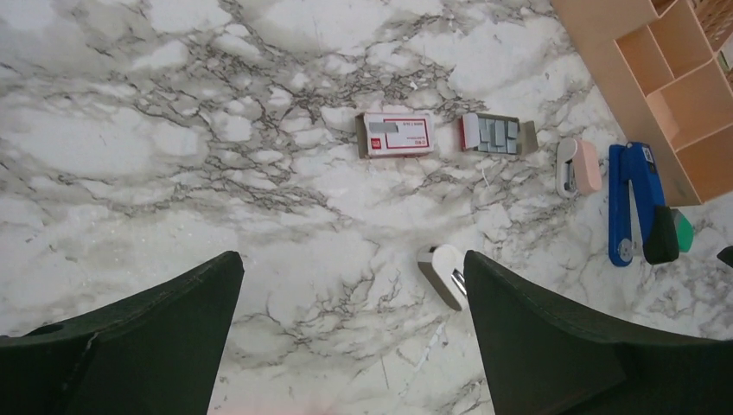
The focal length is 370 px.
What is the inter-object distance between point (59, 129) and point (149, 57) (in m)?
0.079

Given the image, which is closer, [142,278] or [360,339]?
[142,278]

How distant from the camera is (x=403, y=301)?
34.2 centimetres

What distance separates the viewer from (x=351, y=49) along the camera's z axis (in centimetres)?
33.9

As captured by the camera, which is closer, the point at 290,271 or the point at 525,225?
the point at 290,271

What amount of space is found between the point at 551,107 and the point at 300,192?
1.037ft

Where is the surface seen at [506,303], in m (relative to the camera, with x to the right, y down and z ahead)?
(0.038, 0.025, 0.104)

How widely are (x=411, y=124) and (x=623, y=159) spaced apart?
0.300m

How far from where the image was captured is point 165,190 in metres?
0.273

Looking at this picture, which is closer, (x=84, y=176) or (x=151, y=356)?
(x=151, y=356)

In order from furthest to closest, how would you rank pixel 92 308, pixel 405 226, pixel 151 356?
pixel 405 226
pixel 92 308
pixel 151 356

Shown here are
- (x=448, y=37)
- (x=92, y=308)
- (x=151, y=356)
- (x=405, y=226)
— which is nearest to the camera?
(x=151, y=356)

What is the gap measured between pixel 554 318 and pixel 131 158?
0.287 metres

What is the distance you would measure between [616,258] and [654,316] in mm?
111

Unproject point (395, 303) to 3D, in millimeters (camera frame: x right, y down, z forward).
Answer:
(23, 82, 339)

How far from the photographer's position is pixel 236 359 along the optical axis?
28.4 centimetres

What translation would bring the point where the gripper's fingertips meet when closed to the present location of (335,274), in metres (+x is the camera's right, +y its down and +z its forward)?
(-0.022, 0.034, 0.170)

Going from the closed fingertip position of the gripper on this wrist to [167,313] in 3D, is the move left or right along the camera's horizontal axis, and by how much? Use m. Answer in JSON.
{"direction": "left", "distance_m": 0.043}

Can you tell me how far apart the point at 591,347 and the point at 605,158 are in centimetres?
48.7

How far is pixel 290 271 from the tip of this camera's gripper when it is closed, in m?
0.168

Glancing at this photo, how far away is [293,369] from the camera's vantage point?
300mm

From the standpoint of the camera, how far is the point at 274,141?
30.6cm

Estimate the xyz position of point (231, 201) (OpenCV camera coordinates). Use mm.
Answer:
(-108, -9, 290)

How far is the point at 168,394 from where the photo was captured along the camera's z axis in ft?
0.307

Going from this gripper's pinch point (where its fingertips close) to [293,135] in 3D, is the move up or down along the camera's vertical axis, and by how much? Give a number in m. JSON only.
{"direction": "up", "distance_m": 0.083}

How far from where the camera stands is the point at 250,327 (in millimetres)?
289

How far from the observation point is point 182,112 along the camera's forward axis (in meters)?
0.281
